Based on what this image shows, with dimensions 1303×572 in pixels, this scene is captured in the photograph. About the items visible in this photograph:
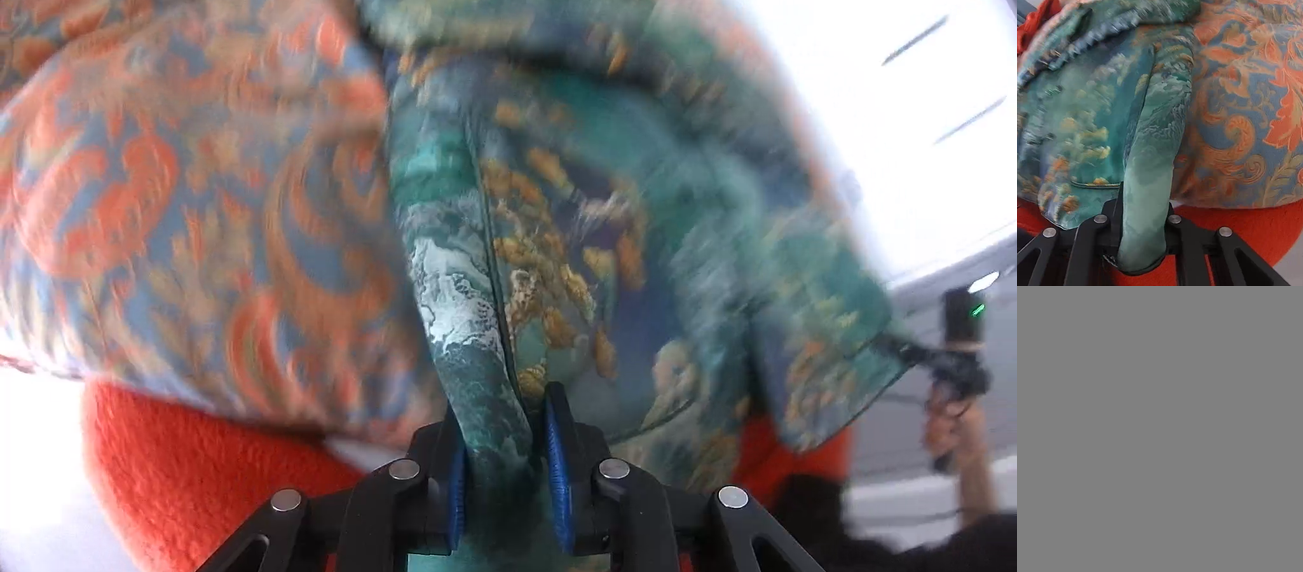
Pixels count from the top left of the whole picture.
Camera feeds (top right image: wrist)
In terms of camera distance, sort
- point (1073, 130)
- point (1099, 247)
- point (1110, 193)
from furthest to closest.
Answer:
point (1073, 130) > point (1110, 193) > point (1099, 247)

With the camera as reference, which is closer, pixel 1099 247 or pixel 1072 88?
pixel 1099 247

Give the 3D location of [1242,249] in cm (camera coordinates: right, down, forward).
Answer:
(3.6, 4.4, 5.3)

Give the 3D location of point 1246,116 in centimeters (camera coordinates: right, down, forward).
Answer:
(8.3, -2.5, 14.3)

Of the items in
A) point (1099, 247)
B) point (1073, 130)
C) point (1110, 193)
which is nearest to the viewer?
point (1099, 247)

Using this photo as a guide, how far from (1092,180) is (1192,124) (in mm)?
111

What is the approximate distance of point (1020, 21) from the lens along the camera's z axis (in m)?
1.147

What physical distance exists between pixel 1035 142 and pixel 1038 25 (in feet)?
2.799

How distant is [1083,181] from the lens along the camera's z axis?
0.492 ft

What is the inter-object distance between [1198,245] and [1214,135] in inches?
4.26

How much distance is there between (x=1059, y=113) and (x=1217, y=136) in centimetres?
20.8

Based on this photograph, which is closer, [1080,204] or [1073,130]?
[1080,204]

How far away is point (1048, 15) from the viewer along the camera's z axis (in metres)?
0.545

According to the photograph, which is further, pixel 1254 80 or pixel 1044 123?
pixel 1044 123

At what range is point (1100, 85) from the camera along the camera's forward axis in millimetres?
184

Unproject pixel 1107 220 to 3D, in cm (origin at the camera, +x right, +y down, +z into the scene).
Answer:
(-2.5, 3.8, 7.2)

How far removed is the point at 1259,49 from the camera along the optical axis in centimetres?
15.4

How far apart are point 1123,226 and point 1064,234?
0.096 feet

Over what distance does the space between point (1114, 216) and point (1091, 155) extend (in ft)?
0.330

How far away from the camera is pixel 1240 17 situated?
0.568 feet

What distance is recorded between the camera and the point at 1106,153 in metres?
0.151

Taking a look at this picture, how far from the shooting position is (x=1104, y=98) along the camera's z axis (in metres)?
0.174

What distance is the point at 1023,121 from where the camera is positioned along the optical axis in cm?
23.9
